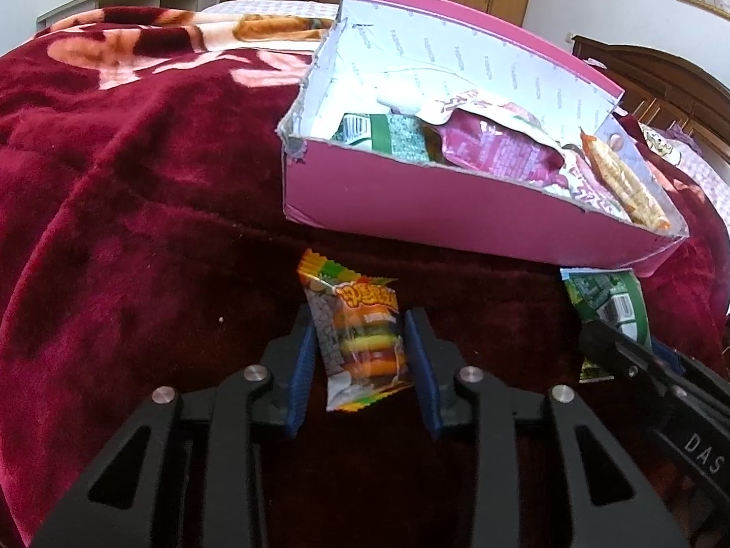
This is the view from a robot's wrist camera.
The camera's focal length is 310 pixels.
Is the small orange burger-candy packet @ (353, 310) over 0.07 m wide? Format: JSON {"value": false}
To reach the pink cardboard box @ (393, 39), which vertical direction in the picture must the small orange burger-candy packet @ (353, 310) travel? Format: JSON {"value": "up"}
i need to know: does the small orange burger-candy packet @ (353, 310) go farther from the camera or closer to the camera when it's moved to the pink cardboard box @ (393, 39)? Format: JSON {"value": "farther"}
